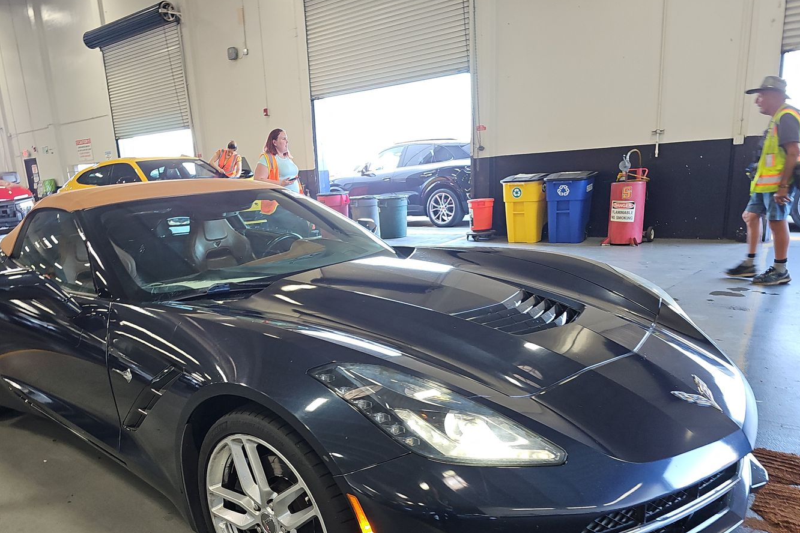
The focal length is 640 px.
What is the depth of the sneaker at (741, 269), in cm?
574.4
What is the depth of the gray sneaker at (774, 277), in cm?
548.3
